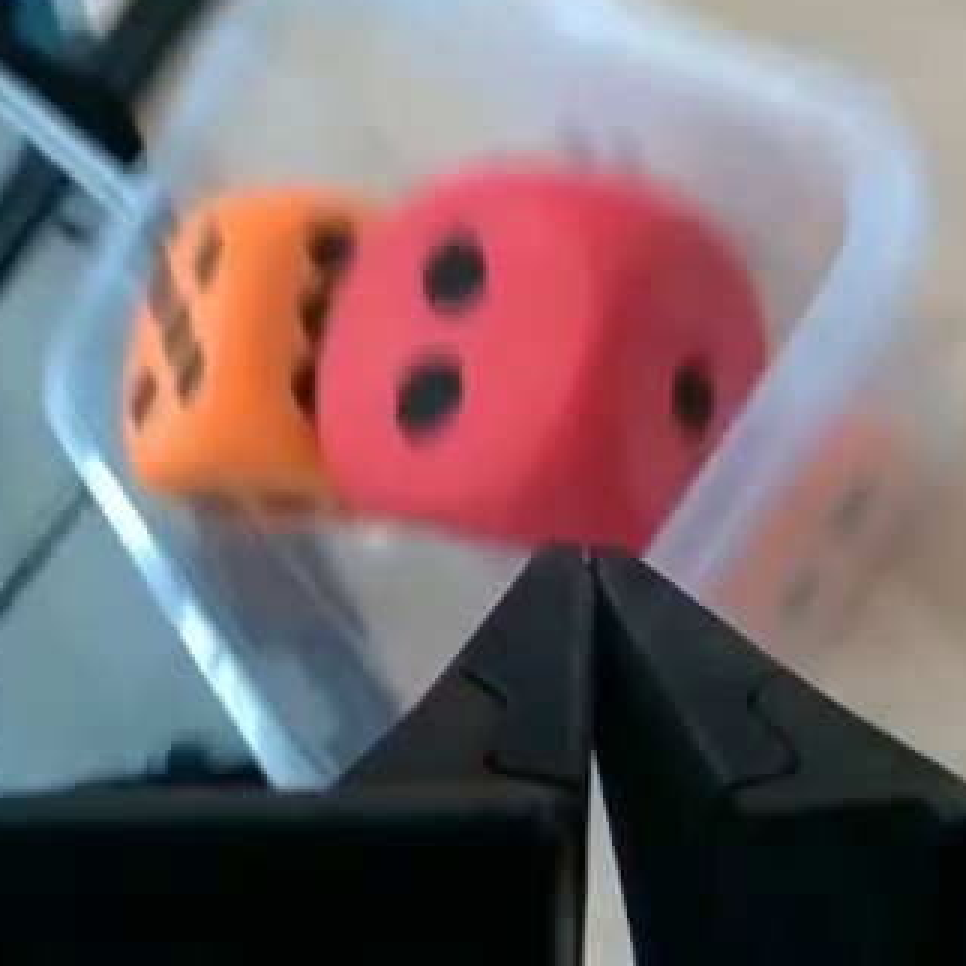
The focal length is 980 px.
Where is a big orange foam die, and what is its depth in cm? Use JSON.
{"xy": [229, 319], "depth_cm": 23.9}
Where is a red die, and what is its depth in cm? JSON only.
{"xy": [544, 352], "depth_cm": 18.8}
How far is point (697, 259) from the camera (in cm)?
21.1
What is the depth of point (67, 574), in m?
2.269
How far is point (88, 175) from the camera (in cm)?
63.3
